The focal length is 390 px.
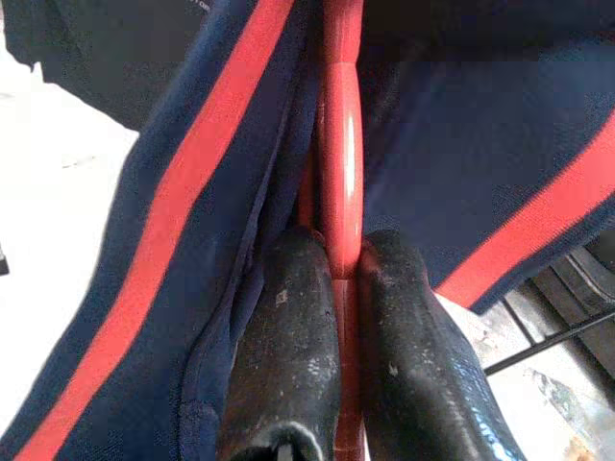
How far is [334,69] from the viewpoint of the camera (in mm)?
81

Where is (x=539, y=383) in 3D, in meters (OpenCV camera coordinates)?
(0.626, 0.413, 1.053)

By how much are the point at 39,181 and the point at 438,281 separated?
96.1 cm

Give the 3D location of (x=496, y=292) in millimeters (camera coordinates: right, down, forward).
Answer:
(67, 22, 139)

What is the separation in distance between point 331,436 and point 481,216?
9.5 cm

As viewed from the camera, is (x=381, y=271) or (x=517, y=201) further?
(x=517, y=201)

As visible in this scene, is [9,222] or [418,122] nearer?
[418,122]

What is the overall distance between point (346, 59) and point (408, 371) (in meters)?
0.062

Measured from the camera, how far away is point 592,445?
1.001 m

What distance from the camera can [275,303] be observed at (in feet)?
0.215

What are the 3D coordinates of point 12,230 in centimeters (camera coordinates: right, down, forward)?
(-60.1, -0.6, 77.9)

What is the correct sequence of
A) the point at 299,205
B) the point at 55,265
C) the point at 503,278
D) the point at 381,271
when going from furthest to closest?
the point at 55,265 → the point at 503,278 → the point at 299,205 → the point at 381,271

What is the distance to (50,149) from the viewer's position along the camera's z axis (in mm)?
890

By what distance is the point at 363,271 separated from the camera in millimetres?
78

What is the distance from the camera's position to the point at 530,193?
11.2 cm

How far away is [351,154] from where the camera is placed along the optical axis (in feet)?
0.267

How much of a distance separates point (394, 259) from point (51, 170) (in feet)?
3.285

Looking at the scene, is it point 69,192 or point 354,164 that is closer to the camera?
point 354,164

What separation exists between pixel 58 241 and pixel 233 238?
0.860 m

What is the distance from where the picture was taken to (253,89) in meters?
0.077

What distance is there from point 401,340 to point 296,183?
5.0 centimetres

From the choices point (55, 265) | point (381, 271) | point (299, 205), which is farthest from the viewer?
point (55, 265)

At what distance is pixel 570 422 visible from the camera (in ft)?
3.336
